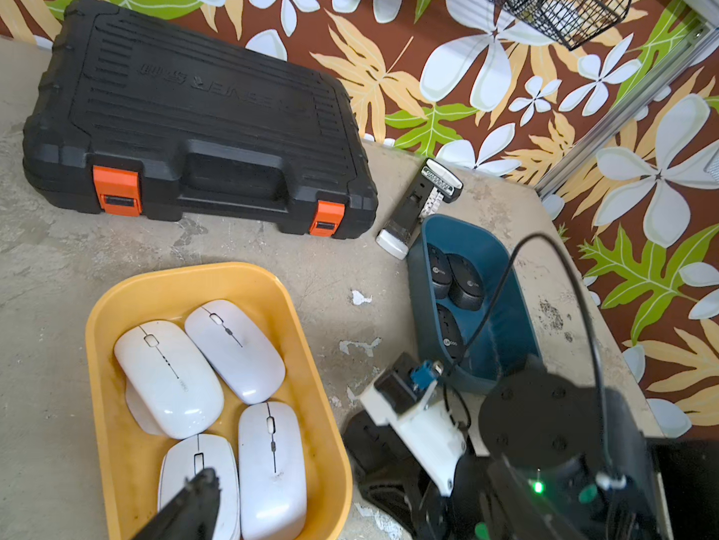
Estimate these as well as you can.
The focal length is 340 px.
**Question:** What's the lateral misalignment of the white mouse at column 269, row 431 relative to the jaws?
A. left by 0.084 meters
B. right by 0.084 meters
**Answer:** A

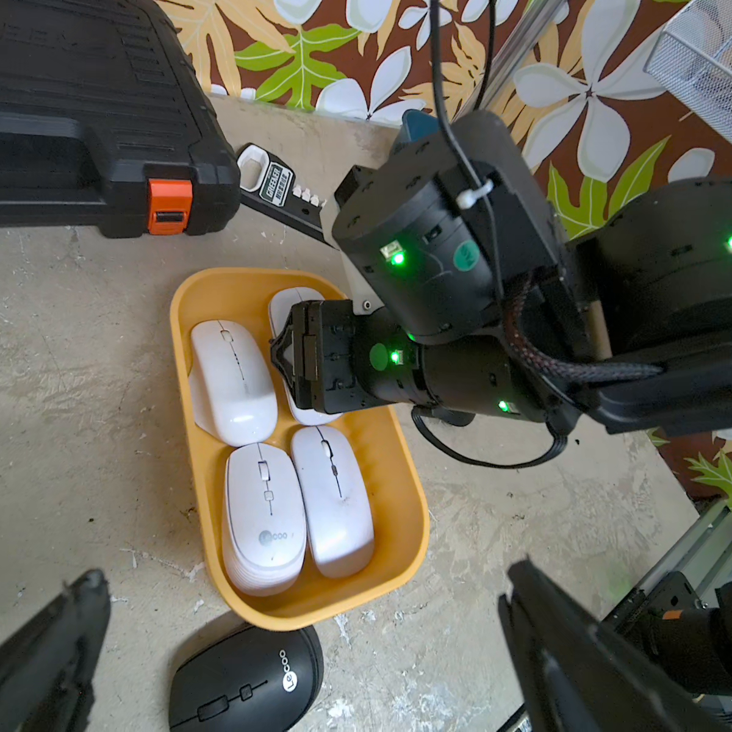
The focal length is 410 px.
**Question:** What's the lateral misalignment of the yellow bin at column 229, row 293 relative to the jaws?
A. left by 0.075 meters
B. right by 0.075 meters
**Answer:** A

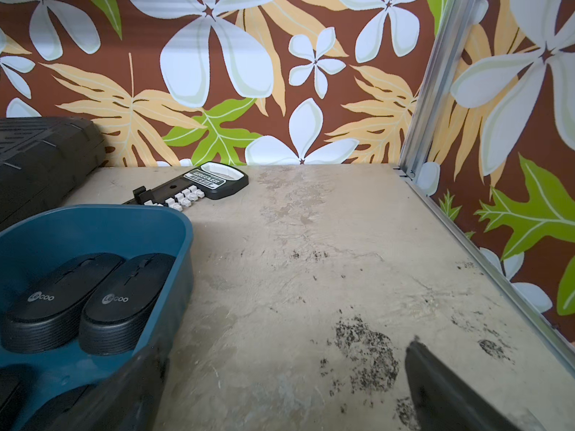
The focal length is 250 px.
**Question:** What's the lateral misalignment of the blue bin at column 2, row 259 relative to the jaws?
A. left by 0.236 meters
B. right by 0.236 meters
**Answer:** A

